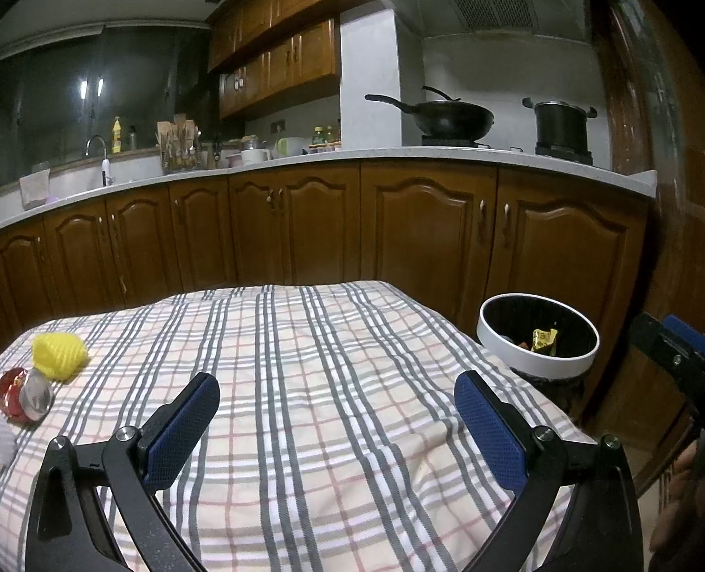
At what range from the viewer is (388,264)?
960mm

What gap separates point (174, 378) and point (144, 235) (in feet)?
4.009

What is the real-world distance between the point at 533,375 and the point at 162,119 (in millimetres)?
2328

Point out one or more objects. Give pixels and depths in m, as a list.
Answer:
- white-rimmed trash bin [538, 363]: 0.280 m
- plaid cloth [301, 381]: 0.291 m

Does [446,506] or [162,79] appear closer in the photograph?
[446,506]

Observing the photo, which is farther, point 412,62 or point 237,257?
point 237,257

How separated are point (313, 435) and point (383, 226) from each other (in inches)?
31.02

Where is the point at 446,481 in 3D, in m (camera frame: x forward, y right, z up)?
(0.171, 0.073, -0.146)

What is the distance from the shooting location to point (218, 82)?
168.9cm

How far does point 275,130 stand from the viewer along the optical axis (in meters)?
1.835

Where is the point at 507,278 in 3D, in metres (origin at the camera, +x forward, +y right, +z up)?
(0.722, 0.436, 0.022)

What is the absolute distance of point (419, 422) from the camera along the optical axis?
23.2cm

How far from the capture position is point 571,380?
0.894ft

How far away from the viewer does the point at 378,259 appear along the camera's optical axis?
981mm

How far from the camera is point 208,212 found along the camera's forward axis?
1378 millimetres

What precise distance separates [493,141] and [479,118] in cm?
31.8

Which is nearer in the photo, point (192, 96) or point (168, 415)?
point (168, 415)

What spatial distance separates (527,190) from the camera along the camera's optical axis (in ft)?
2.022
